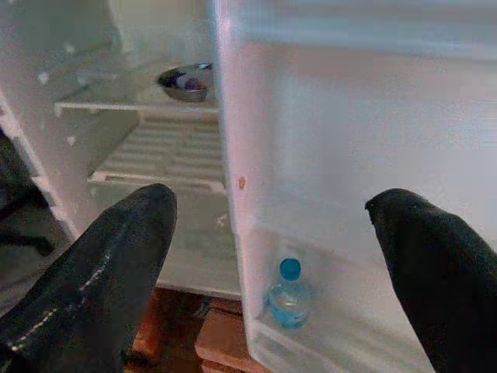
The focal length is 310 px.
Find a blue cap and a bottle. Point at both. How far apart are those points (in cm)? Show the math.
Blue cap: pixel (290, 266), depth ~ 44.0 cm
Bottle: pixel (289, 297), depth ~ 47.4 cm
Difference in the image plane ~ 5.6 cm
Depth difference = 47.4 - 44.0 = 3.4 cm
Straight-line distance = sqrt(difference in the image plane**2 + depth difference**2) = sqrt(5.6**2 + 3.4**2) = 6.6 cm
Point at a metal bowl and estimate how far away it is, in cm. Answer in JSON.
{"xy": [199, 70], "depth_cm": 58.5}
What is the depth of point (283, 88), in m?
0.30
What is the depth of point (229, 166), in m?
0.30
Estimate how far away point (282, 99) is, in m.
0.30
